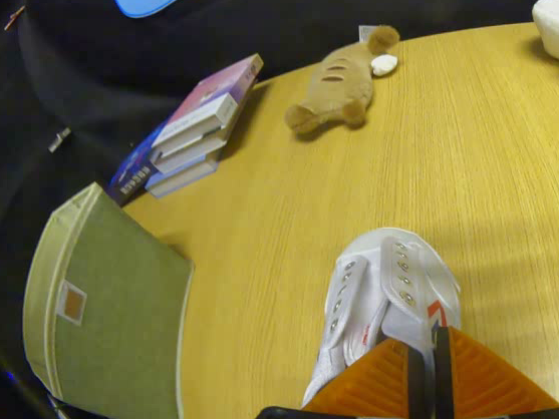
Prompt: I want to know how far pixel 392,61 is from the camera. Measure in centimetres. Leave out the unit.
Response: 46.5

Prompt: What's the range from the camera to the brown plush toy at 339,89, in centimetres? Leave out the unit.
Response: 41.2

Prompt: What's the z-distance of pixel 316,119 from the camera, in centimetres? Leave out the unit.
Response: 42.7

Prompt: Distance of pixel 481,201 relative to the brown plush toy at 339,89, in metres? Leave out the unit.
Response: 0.264

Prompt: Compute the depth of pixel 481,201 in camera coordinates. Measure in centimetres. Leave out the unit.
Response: 24.2

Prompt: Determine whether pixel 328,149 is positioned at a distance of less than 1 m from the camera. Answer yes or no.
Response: Yes.

